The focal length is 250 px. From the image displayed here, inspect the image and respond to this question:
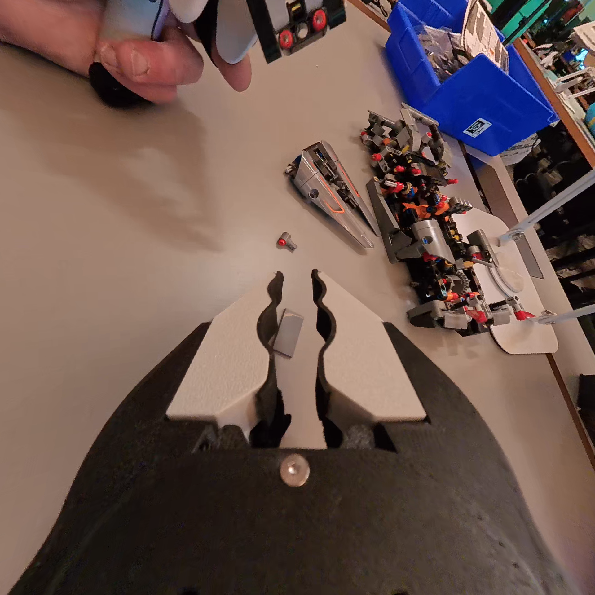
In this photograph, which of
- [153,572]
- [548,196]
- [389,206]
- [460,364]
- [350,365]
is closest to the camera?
[153,572]

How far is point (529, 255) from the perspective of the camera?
0.442m

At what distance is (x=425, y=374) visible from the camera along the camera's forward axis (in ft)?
0.243

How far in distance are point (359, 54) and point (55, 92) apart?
1.429 feet

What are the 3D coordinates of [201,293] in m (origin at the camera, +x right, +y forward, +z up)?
(-0.062, 0.161, 0.002)

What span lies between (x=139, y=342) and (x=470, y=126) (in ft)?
1.978

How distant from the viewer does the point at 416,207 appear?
0.868 feet

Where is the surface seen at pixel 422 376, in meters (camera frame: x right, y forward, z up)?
(0.037, 0.073, -0.023)

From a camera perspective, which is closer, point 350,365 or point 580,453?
point 350,365

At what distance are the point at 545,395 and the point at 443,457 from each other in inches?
14.85

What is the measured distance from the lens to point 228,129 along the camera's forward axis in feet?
0.719

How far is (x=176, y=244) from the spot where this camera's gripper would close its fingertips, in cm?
8.3

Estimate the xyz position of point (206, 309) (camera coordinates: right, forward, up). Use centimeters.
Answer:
(-5.8, 15.9, -0.7)

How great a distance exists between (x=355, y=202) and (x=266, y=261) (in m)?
0.112

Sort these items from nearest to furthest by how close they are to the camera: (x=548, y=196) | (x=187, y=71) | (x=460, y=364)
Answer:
1. (x=187, y=71)
2. (x=460, y=364)
3. (x=548, y=196)

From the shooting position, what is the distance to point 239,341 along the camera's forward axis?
8.5cm

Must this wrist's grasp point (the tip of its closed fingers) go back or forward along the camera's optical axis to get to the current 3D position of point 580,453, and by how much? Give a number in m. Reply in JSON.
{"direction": "forward", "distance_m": 0.144}

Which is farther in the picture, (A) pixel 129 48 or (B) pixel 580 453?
(B) pixel 580 453

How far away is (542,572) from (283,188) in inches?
9.44

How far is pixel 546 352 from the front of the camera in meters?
0.335

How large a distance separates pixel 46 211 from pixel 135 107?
106 mm

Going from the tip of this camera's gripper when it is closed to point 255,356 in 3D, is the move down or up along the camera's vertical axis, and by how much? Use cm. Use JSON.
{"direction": "down", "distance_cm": 3.4}

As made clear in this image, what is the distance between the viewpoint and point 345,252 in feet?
0.767

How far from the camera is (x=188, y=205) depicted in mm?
177

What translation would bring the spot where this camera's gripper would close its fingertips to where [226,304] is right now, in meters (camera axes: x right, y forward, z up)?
(-0.048, 0.013, -0.019)

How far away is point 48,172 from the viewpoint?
0.473ft

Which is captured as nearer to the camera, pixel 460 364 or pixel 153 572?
pixel 153 572
